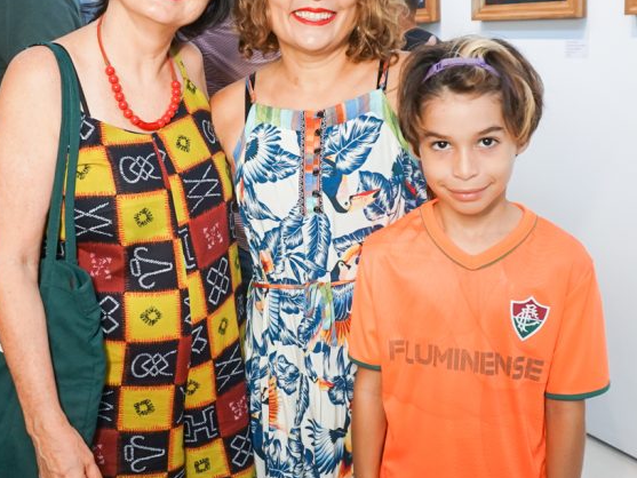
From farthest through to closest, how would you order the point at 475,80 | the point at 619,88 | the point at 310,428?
the point at 619,88 → the point at 310,428 → the point at 475,80

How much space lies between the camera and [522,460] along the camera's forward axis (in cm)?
136

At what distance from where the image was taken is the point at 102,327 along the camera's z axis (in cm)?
139

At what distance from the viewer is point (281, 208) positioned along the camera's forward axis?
4.99 ft

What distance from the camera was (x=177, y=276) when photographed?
1.43m

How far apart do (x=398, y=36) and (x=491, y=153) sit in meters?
0.40

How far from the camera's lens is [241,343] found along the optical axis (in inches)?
64.2

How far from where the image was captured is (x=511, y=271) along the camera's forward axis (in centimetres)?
132

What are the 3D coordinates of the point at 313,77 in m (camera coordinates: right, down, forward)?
(-0.01, -0.33, 1.57)

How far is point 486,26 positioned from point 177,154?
6.89 feet

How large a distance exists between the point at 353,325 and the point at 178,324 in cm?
32

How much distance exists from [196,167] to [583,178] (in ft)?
6.22

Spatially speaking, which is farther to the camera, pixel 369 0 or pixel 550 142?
pixel 550 142

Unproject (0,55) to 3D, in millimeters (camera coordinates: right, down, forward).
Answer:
(-797, -460, 1909)

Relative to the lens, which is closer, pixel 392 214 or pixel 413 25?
pixel 392 214

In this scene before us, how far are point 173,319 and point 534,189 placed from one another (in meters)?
2.07

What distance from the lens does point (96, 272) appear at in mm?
1388

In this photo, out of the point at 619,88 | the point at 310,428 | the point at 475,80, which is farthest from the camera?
the point at 619,88

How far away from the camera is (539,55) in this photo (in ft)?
9.77

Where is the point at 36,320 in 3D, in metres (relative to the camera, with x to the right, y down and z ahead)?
(-0.48, 0.14, 1.33)

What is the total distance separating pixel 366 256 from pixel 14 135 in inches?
25.5

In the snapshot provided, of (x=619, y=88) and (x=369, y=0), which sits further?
(x=619, y=88)

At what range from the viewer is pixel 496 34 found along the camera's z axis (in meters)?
3.12
